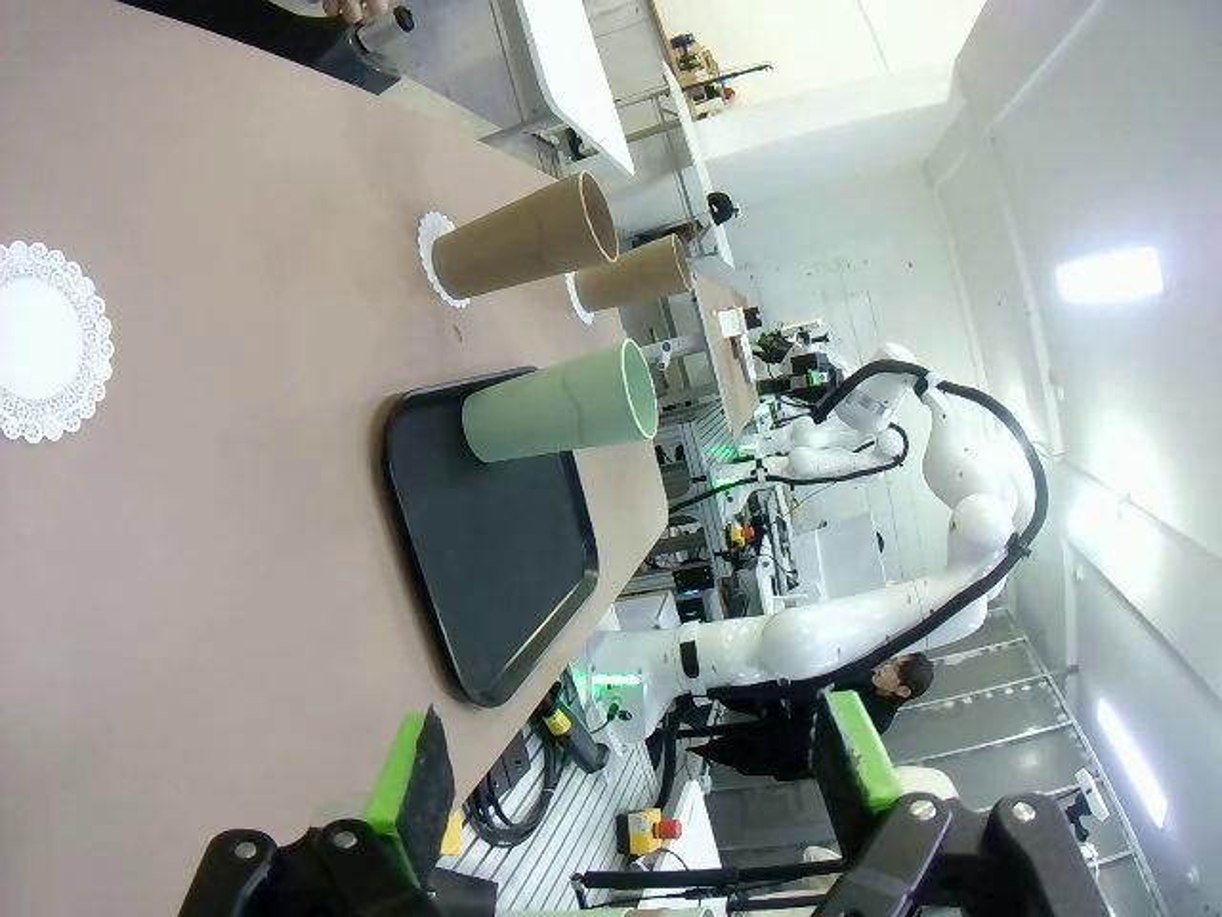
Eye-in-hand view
What would you say the width of the mint cup at (558, 402) is? [metres] 0.07
how long the mint cup at (558, 402) in real life
[metres] 0.17
I'm trying to tell which is farther from the camera, the mint cup at (558, 402) or the bare coaster at (42, 342). mint cup
distance from the bare coaster at (42, 342) to the mint cup at (558, 402)? [metres] 0.39
